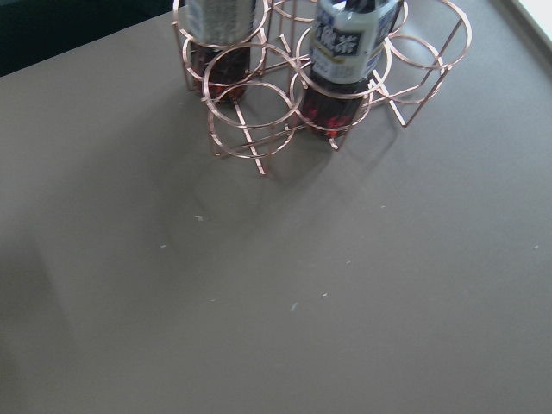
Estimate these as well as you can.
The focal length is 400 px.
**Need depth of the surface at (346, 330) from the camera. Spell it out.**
Sixteen inches

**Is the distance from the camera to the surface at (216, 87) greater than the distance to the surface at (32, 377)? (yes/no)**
Yes

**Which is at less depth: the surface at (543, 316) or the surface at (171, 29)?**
The surface at (543, 316)

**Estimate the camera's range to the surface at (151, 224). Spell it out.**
Seventeen inches

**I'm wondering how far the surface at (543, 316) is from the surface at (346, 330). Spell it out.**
Eight inches

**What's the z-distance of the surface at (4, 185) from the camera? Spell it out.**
Seventeen inches

